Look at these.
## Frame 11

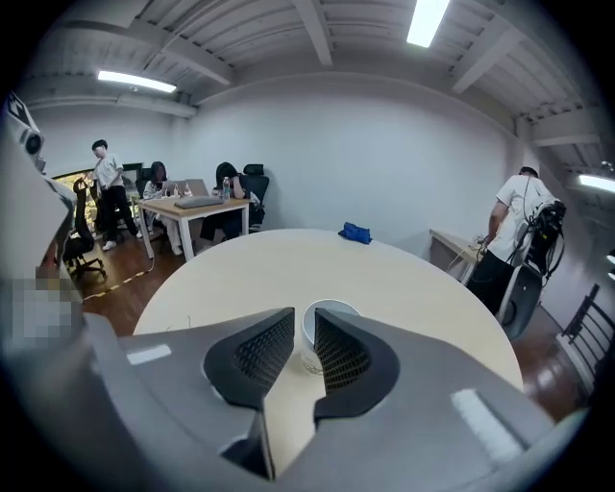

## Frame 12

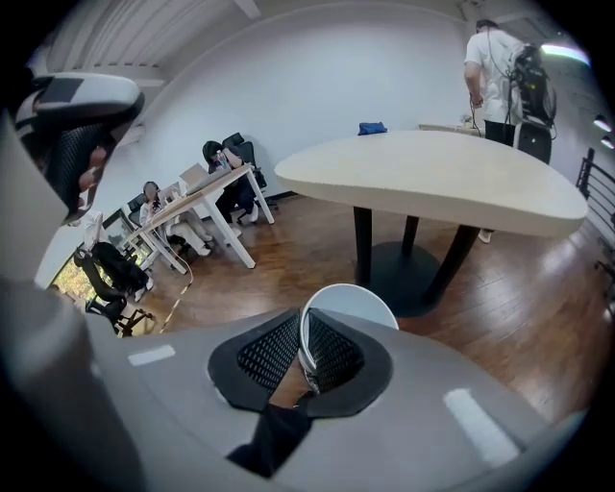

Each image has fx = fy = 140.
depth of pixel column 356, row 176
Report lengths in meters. 0.15 m
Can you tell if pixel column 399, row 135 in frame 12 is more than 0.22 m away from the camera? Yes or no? Yes
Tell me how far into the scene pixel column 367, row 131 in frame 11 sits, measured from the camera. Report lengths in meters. 1.33 m
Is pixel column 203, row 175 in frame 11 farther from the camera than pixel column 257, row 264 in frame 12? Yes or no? Yes
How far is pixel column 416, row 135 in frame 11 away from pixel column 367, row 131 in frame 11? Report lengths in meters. 0.57 m
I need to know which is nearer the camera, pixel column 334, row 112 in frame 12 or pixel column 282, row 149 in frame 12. Pixel column 334, row 112 in frame 12
